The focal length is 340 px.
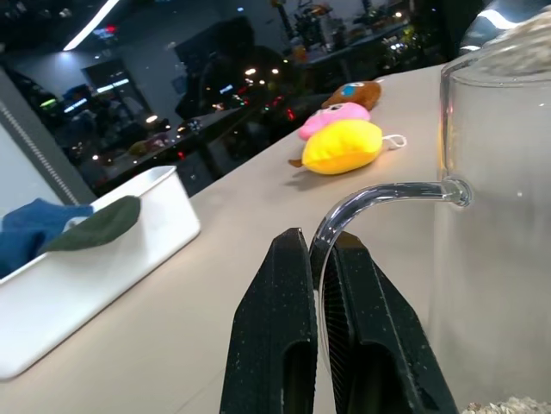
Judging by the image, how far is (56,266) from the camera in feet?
1.05

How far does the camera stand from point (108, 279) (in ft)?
1.17

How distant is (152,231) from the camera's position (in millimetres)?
384

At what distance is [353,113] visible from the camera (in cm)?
46.0

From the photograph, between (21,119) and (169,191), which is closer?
(169,191)

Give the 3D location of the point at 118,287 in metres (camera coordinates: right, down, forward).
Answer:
(-0.169, 0.084, 0.366)

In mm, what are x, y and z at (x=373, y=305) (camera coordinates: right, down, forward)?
(18, 18, 64)

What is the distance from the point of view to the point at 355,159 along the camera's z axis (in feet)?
1.27

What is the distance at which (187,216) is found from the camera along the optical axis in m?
0.41

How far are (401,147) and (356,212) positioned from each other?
1.122ft

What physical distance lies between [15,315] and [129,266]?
4.15 inches

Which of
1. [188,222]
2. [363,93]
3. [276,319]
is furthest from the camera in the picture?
[363,93]

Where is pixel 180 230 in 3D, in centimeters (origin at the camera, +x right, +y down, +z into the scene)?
(-11.4, 2.5, 40.9)

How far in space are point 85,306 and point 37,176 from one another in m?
0.44

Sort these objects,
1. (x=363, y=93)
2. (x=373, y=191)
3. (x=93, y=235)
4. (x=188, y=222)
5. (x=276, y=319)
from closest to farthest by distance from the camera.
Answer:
1. (x=276, y=319)
2. (x=373, y=191)
3. (x=93, y=235)
4. (x=188, y=222)
5. (x=363, y=93)

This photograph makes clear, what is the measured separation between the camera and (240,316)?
6.5cm

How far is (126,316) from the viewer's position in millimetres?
334

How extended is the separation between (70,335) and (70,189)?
1.353 ft

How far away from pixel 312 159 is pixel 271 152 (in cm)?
23.7

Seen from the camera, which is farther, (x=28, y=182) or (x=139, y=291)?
(x=28, y=182)

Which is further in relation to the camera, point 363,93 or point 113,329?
point 363,93

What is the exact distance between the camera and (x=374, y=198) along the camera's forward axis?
0.08 m

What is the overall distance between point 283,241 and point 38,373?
13.84 inches
